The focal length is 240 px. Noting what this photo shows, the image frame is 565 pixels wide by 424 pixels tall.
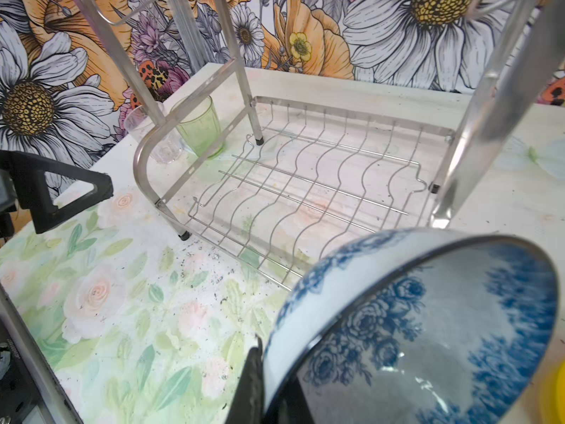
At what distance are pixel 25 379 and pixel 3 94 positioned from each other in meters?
0.49

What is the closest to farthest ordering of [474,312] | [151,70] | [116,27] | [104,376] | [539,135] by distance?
[474,312] < [104,376] < [539,135] < [116,27] < [151,70]

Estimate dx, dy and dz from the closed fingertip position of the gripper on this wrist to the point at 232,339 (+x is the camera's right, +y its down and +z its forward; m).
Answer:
(-0.056, 0.094, 0.195)

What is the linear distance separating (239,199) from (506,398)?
1.187 feet

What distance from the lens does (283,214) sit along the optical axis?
1.235ft

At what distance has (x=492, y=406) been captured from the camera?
109mm

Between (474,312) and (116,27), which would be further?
(116,27)

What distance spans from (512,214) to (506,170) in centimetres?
7.2

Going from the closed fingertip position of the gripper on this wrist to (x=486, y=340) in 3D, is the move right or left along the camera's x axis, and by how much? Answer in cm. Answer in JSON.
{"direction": "right", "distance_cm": 9.7}

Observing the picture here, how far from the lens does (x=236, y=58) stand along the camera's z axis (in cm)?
36.4

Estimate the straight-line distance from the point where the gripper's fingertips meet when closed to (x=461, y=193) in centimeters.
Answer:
14.3

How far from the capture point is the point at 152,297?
1.097ft

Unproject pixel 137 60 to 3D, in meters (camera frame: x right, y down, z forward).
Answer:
(-0.387, -0.376, 0.628)

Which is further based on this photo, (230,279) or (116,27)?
(116,27)

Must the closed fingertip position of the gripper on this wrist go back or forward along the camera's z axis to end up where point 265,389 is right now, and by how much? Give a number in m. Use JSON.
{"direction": "back", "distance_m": 0.025}

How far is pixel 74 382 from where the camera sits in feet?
0.94

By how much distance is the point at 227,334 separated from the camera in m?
0.29

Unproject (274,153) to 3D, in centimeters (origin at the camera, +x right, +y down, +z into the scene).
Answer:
(-1.7, -10.3, 45.9)

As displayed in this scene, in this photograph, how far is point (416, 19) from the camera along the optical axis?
0.45 m

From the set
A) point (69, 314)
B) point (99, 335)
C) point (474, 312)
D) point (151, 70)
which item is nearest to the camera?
point (474, 312)

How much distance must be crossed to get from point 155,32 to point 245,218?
1.982 feet

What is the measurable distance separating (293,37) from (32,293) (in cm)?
71.6

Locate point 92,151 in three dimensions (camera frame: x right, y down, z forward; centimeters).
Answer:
(-49.6, -14.7, 59.6)

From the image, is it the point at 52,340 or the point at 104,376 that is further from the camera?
the point at 52,340

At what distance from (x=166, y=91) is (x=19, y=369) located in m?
0.69

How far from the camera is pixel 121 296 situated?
34.3cm

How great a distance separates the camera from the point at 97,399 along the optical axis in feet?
0.89
